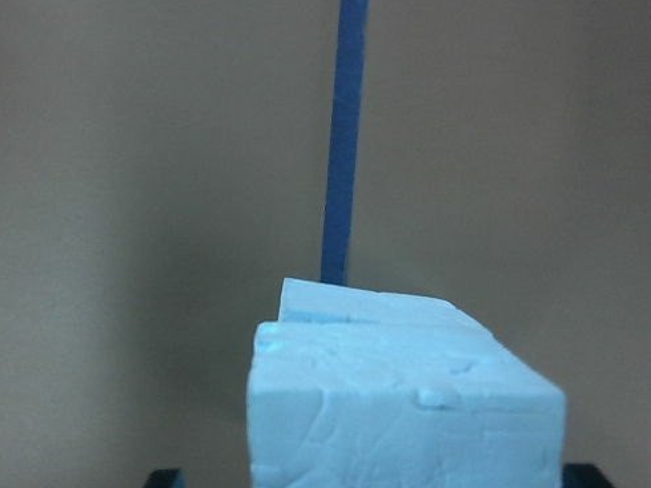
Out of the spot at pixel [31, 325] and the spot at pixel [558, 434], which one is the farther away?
the spot at pixel [31, 325]
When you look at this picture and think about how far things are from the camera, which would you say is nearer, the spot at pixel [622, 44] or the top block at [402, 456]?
the top block at [402, 456]
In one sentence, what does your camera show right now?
Pale bluish-white, foam-like blocks with dented surfaces are close to the camera, above a plain greyish-brown surface with a straight blue strip running across it.
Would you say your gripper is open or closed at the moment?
It is open.
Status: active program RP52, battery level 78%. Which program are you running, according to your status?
Program RP52
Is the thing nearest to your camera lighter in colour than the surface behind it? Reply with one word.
Yes
